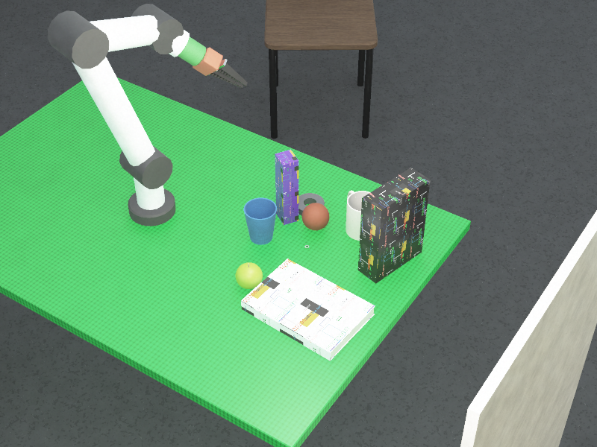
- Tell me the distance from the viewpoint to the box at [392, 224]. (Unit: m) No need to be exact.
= 2.1
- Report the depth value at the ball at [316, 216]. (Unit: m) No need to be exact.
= 2.3
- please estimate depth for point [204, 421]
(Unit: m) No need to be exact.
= 3.0
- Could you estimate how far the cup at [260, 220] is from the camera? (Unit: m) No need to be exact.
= 2.2
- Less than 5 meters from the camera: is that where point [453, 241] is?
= yes
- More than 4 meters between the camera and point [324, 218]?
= no
